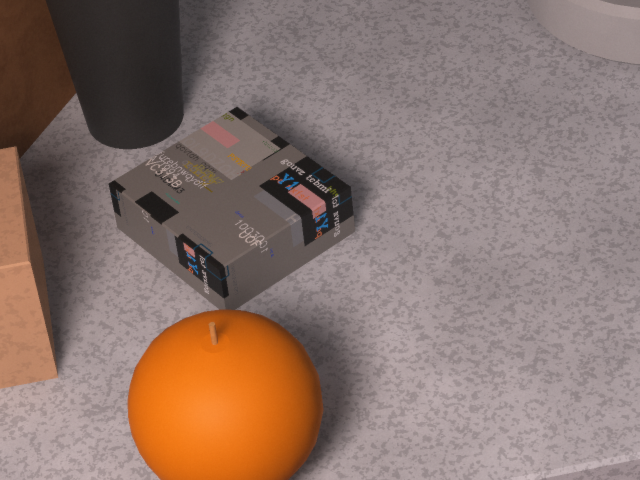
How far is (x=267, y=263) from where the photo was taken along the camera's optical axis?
95.1 centimetres

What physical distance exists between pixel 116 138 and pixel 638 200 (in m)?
0.25

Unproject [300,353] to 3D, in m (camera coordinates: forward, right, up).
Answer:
(0.850, -0.008, -0.045)

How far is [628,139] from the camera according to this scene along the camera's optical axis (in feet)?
3.33

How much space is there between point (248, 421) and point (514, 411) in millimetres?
129

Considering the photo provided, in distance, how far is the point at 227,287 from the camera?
37.03 inches

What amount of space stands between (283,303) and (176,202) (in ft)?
0.22

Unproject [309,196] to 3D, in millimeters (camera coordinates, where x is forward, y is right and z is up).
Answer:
(960, -5, 19)

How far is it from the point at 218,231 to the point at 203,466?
0.488ft

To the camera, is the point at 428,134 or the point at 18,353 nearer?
the point at 18,353

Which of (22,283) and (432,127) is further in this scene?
(432,127)

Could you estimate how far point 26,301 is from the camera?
898 mm

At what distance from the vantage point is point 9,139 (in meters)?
1.03

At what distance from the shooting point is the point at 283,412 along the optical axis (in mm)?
832

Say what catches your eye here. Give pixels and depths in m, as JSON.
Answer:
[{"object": "box", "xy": [232, 209], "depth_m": 0.958}]

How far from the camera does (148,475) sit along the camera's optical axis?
886 millimetres

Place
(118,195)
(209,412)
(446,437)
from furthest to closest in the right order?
(118,195)
(446,437)
(209,412)

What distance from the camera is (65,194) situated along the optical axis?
102.0 centimetres
